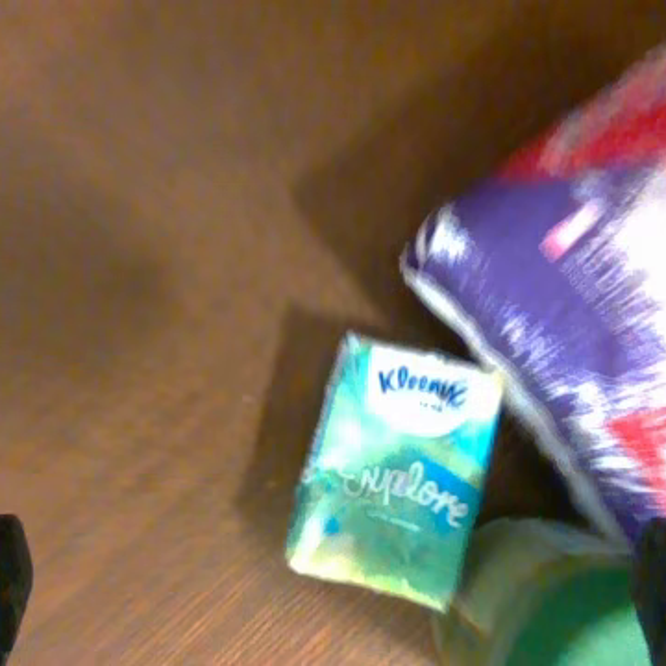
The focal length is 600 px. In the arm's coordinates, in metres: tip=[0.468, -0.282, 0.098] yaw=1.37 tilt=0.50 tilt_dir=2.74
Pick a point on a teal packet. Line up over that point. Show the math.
Teal packet: at (391, 487)
Where the gripper would land: (291, 450)
Offset right in the image ~ 0.028 m
Offset up in the image ~ -0.008 m
Image right, in the arm's axes = (cos(yaw), sin(yaw)) = (cos(1.37), sin(1.37)) = (0.199, 0.980)
Image up, in the arm's axes = (-sin(yaw), cos(yaw)) = (-0.980, 0.199)
Move = offset right * image right + offset up * image up = 0.028 * (0.199, 0.980) + (-0.008) * (-0.980, 0.199) = (0.013, 0.026) m
New position = tip + move = (0.468, -0.282) + (0.013, 0.026) = (0.481, -0.256) m
Distance to move = sqrt(0.013**2 + 0.026**2) = 0.029 m
Lined up already (within 0.02 m)? 0.029 >= 0.02, so no
